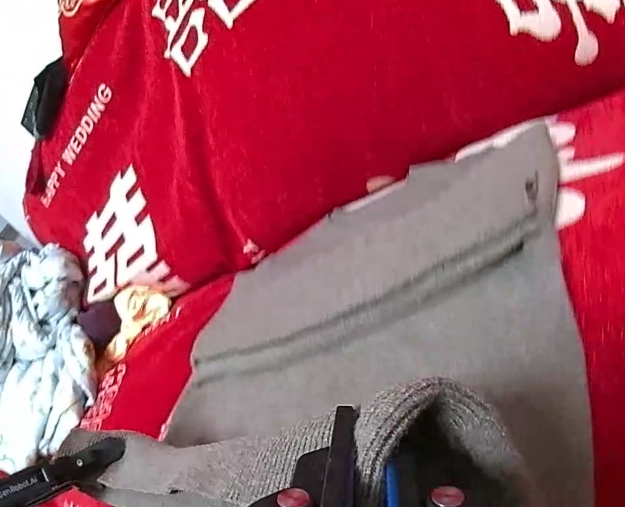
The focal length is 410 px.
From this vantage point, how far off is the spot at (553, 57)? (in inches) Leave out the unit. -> 12.5
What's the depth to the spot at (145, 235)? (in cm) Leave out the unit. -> 74.3
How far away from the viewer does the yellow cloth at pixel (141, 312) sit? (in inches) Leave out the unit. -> 32.8
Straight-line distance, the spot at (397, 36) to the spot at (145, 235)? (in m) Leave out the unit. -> 0.575
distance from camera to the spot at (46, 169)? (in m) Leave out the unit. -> 0.824
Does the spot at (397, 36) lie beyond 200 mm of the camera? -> yes
